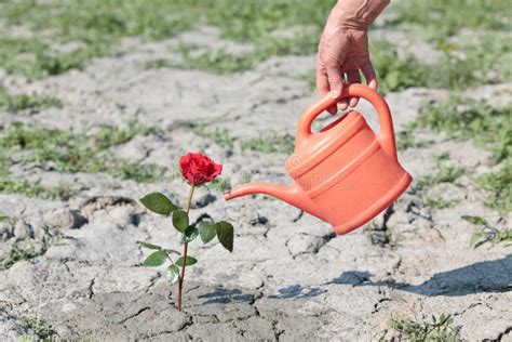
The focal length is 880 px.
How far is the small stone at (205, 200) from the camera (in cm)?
369.1
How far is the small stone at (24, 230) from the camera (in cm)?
336.3
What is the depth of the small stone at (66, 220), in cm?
348.8
